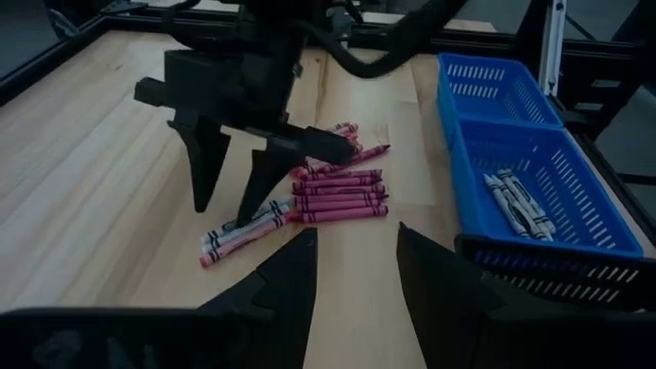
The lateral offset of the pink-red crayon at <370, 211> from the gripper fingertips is 1.1 in right.
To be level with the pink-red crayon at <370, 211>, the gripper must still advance 7.4 in.
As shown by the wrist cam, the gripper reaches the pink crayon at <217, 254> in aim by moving down.
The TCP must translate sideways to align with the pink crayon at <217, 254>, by 4.1 in left.
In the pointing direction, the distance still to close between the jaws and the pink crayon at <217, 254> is 5.5 in.
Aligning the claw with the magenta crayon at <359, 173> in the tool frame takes 0.7 in right and 1.9 in down.
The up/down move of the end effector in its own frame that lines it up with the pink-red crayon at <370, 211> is 2.8 in down.
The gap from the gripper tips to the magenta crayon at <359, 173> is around 9.3 in.
